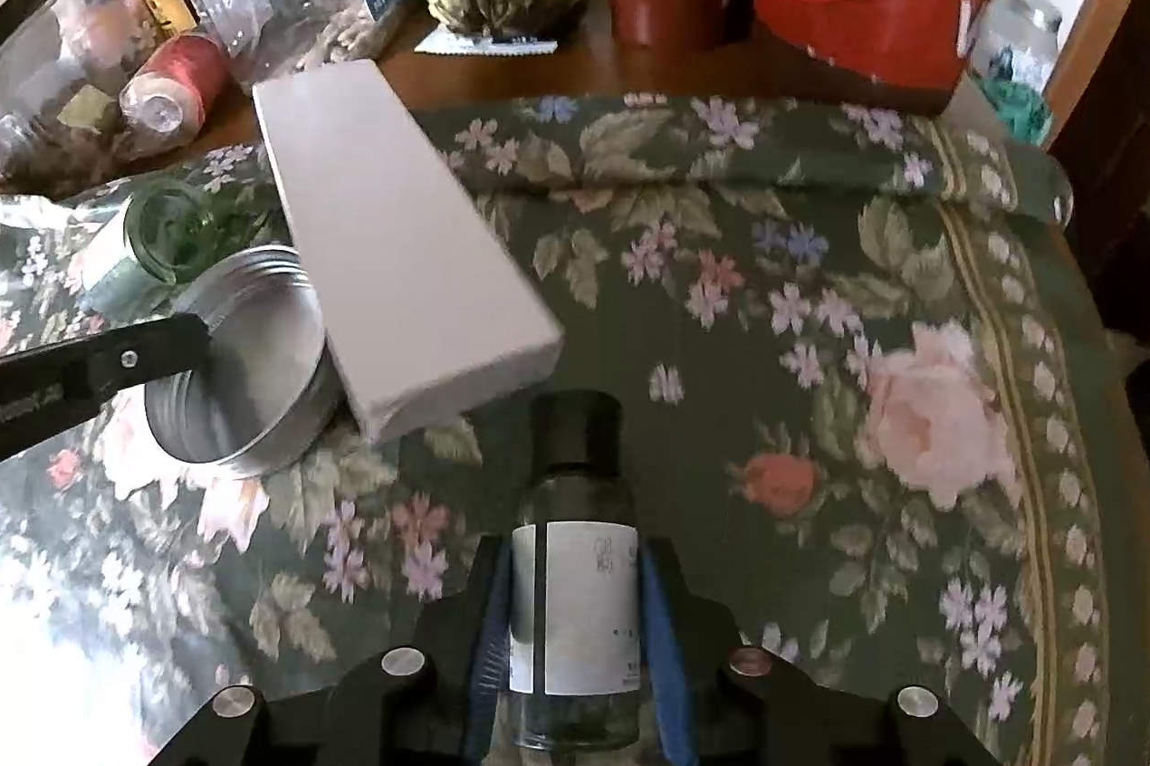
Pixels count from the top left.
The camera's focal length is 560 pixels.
- In camera-relative terms, what left/right, up/down and forward/back movement carries the small dark-capped bottle at pixel column 580, row 668 to the position of the floral cloth at pixel column 837, row 317?
a: 73 mm left / 76 mm up / 43 mm forward b: 73 mm left / 76 mm down / 43 mm forward c: 73 mm right / 76 mm up / 43 mm forward d: 73 mm right / 76 mm down / 43 mm forward
- c
- Is the small dark-capped bottle too wide to grasp if the fingers open to 49 mm?
a: Yes b: No
- b
